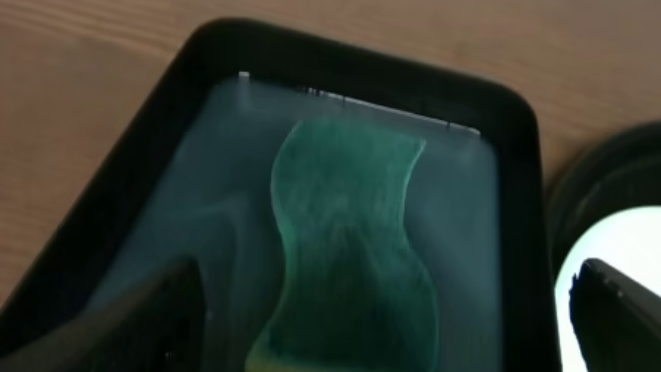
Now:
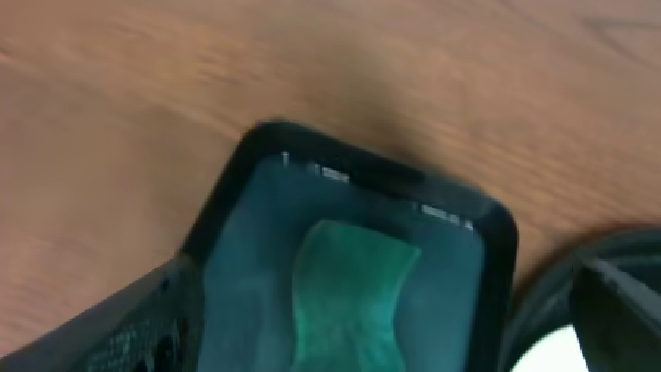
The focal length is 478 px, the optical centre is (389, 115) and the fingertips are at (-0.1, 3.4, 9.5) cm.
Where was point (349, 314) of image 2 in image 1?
[350, 212]
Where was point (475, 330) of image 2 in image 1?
[505, 236]
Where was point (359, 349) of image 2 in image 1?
[369, 251]
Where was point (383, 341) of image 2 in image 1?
[397, 247]
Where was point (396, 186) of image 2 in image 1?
[382, 94]
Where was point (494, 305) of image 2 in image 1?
[527, 199]
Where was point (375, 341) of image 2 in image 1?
[388, 246]
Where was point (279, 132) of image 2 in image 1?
[232, 33]
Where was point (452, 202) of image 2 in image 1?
[451, 105]
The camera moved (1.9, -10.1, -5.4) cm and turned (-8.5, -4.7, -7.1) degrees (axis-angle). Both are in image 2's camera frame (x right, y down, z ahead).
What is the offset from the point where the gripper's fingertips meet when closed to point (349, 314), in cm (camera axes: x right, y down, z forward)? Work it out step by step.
Match in image 1: (350, 212)
Lens distortion: small
Without the rotation = (350, 212) rotated by (8.5, 4.7, 7.1) degrees = (383, 137)
Disparity in y = 137 - 314 = -177 px
Pixels from centre = 137 - 115 = 22 px
Depth = (focal length · move down - pixels from centre · move ahead) / disparity = (478 · (-10.1) - 22 · (-5.4)) / (-177) = (-4827.8 - (-118.8)) / (-177) = -4709 / (-177) = 26.6 cm
Right of the camera = (x - centre x) · depth / focal length = (349 - 389) · 26.6 / 478 = -2.2 cm
Down from the camera = (y - centre y) · depth / focal length = (314 - 115) · 26.6 / 478 = 11.1 cm
Offset = (right, down, depth) - fingertips = (-2.2, 11.1, 26.6) - (-0.1, 3.4, 9.5) = (-2.1, 7.7, 17.1) cm
Between the fingers? no
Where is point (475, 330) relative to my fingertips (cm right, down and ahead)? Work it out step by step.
Match in image 1: (505, 236)
Lens distortion: small
Without the rotation = (505, 236) rotated by (8.5, 4.7, 7.1) degrees = (532, 180)
Disparity in y = 180 - 330 = -150 px
Pixels from centre = 180 - 115 = 65 px
Depth = (focal length · move down - pixels from centre · move ahead) / disparity = (478 · (-10.1) - 65 · (-5.4)) / (-150) = (-4827.8 - (-351)) / (-150) = -4476.8 / (-150) = 29.8 cm
Right of the camera ≈ 5.4 cm
Down from the camera ≈ 13.6 cm
Offset = (right, down, depth) - fingertips = (5.4, 13.6, 29.8) - (-0.1, 3.4, 9.5) = (5.5, 10.2, 20.3) cm
Between the fingers? no
